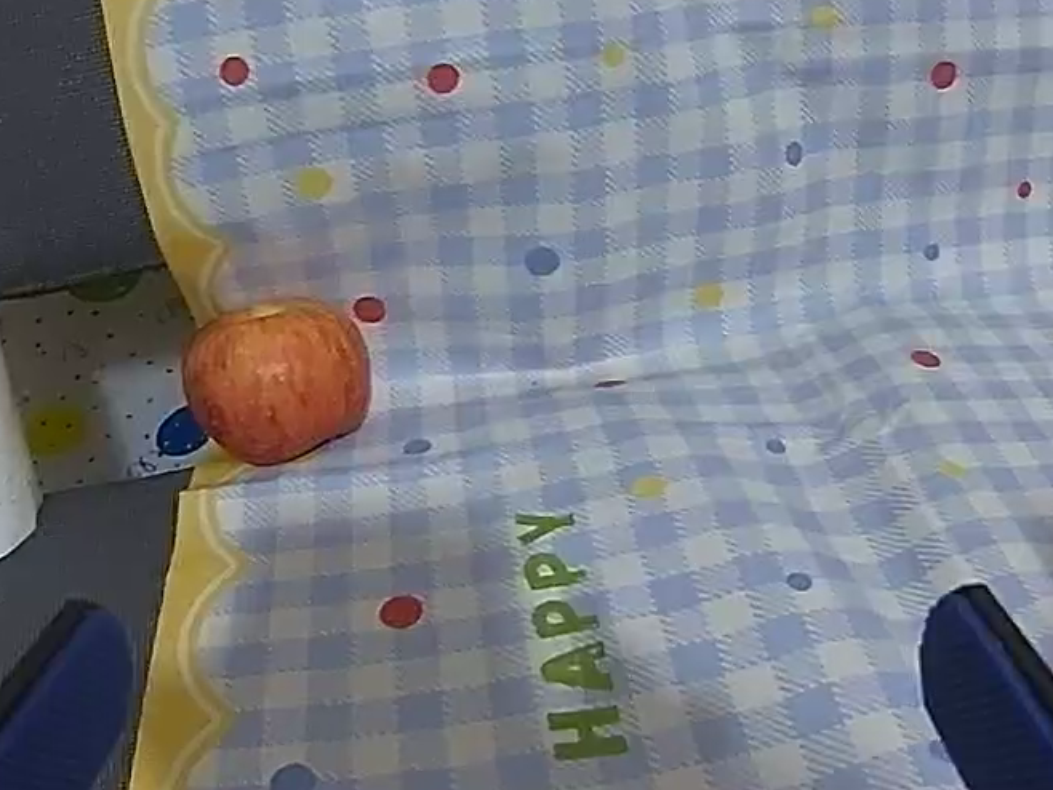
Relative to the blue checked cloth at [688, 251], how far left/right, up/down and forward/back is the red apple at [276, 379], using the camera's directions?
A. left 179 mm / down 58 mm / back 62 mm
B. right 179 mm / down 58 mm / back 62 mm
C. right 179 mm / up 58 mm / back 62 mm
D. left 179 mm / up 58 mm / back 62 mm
A
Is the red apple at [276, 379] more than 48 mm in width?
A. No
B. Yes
B
